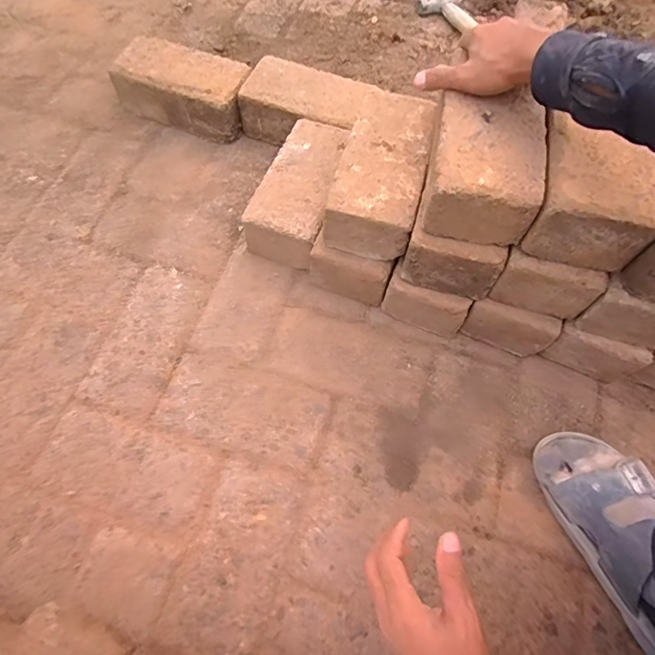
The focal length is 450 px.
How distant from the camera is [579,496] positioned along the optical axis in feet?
1.603

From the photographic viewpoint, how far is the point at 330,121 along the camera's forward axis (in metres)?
0.674

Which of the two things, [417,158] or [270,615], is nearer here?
[270,615]

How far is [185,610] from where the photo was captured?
47.0 centimetres

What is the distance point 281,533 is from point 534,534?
0.286 metres

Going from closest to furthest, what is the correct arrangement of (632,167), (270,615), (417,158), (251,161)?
(632,167) < (270,615) < (417,158) < (251,161)

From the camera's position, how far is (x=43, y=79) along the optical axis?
81.2cm

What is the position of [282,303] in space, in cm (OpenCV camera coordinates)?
(-6.2, -3.4, 63.0)

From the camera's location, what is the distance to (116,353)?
23.31 inches

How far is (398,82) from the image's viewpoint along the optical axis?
824 mm

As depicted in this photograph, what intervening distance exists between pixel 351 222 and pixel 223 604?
433mm

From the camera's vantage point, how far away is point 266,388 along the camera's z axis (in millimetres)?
581

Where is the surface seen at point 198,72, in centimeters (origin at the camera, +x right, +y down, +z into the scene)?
(-20.1, -39.7, 70.8)

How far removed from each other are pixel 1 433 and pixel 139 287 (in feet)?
0.795

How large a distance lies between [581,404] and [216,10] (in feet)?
3.192

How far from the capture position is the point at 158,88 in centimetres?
69.9

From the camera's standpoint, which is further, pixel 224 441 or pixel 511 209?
pixel 224 441

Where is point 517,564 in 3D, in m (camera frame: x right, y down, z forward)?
(0.210, 0.262, 0.500)

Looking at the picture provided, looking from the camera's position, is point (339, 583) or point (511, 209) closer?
point (511, 209)

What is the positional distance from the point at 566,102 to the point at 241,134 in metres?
0.517

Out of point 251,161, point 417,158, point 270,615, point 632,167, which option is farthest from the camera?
point 251,161

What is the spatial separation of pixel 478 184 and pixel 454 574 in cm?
33.3

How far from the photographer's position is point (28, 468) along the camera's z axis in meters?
0.528
